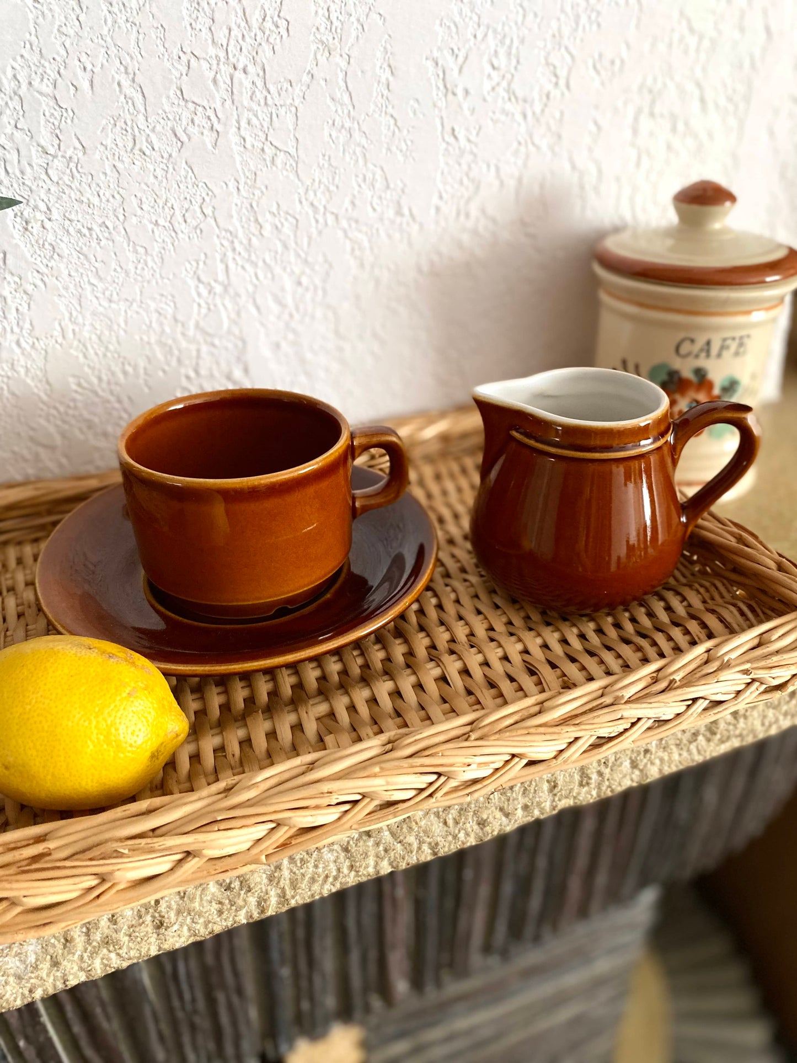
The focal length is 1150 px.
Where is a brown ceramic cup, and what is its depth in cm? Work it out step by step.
Pixel: (246, 496)
Edges: (132, 522), (406, 465)
Size in pixels = √((406 − 132)² + (522 − 465)²) = 280 px
Real size ≈ 10.0 cm
Distance from the camera = focal length × real size / size in pixels = 1150 × 10.0 / 280 = 41.1 cm
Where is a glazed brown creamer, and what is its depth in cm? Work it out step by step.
Pixel: (590, 485)
Edges: (477, 553), (732, 402)
Size in pixels = √((732 − 477)² + (553 − 402)²) = 296 px
Real size ≈ 10.9 cm
Distance from the camera = focal length × real size / size in pixels = 1150 × 10.9 / 296 = 42.3 cm
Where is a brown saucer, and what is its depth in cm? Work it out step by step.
Pixel: (196, 646)
Edges: (39, 598), (428, 580)
Size in pixels = √((428 − 39)² + (598 − 580)²) = 389 px
Real size ≈ 14.5 cm
Distance from the camera = focal length × real size / size in pixels = 1150 × 14.5 / 389 = 42.9 cm
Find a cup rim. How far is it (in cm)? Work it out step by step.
Pixel: (231, 480)
Edges: (117, 448), (348, 428)
Size in pixels = √((348 − 117)² + (448 − 428)²) = 232 px
Real size ≈ 8.1 cm
Distance from the camera = focal length × real size / size in pixels = 1150 × 8.1 / 232 = 40.2 cm
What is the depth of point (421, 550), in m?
0.453
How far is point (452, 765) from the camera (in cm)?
36.9
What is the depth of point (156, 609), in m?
0.425
